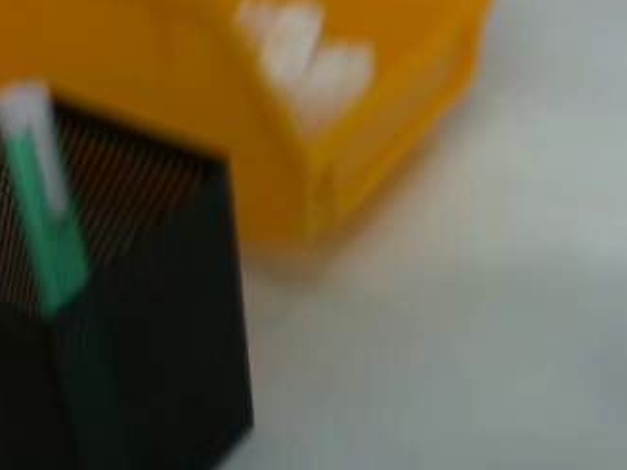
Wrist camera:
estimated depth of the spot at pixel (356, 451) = 359 millimeters
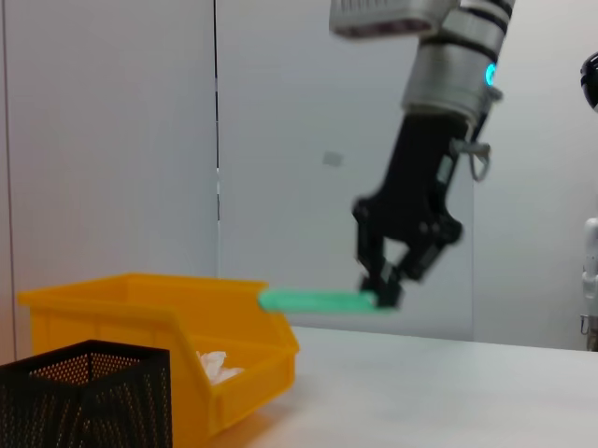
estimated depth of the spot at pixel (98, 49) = 675 millimeters
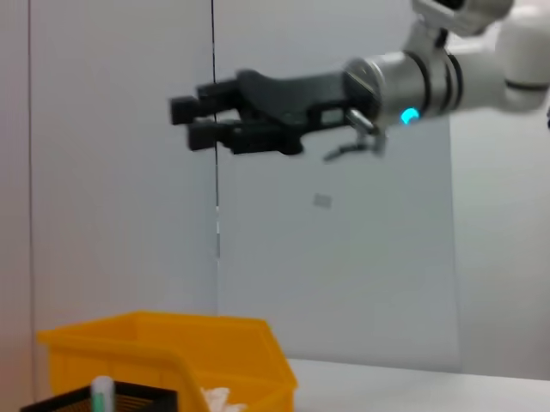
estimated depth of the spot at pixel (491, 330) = 2259 millimeters
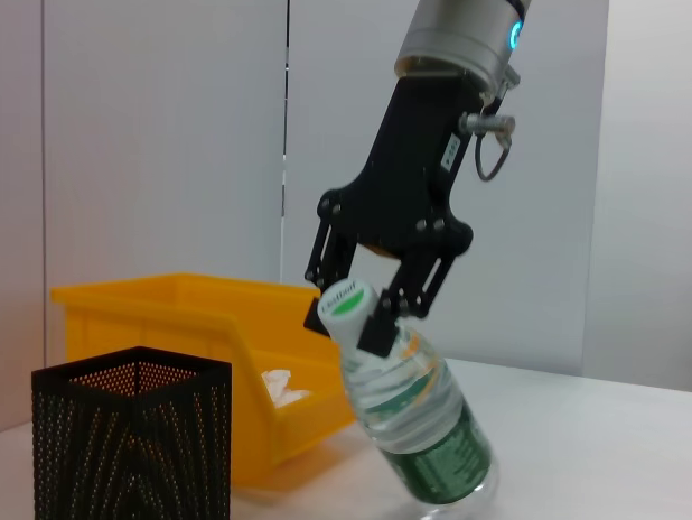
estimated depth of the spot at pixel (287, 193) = 925 millimeters
